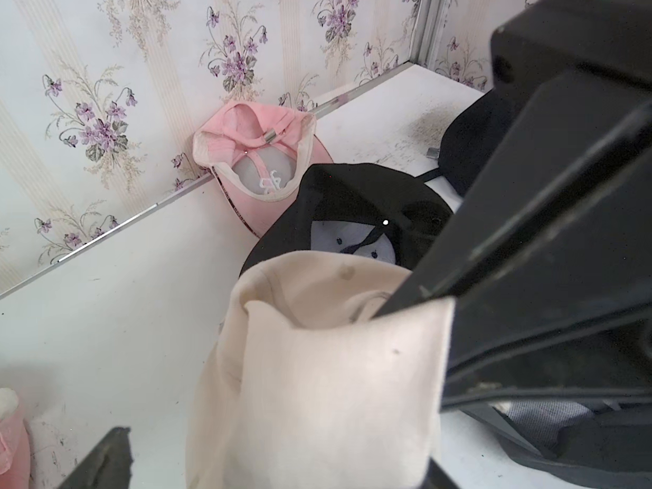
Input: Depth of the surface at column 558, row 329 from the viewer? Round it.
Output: 0.07 metres.
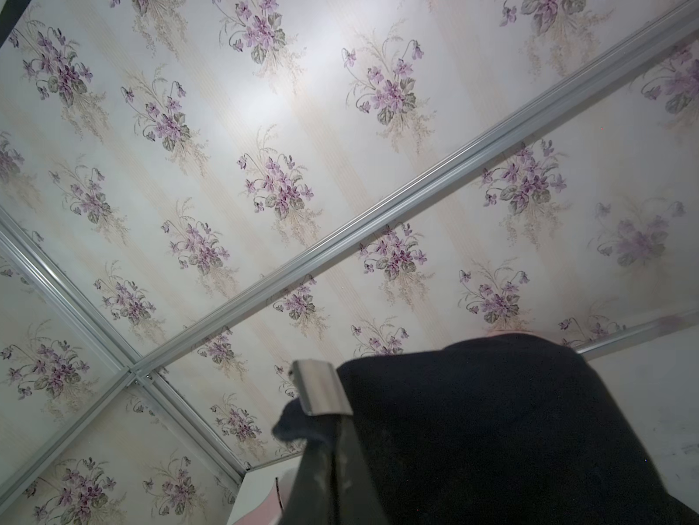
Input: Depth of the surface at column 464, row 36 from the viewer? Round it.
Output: 0.42 metres.
